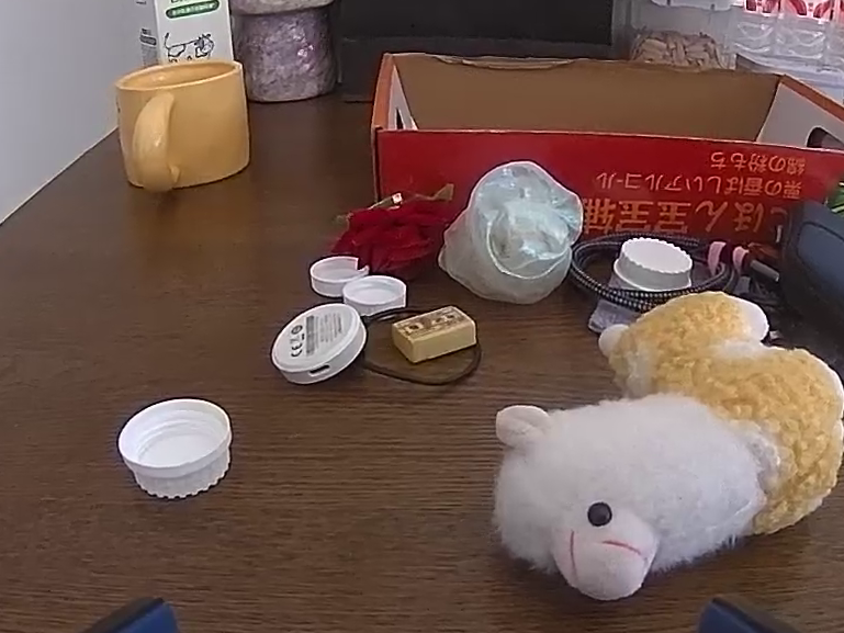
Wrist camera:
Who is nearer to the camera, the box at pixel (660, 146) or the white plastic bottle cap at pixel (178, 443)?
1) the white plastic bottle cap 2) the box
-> 1)
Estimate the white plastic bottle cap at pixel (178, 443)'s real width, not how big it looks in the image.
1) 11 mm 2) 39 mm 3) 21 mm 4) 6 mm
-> 2)
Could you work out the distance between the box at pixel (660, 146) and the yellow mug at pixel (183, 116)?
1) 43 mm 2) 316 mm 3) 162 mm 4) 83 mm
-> 2)
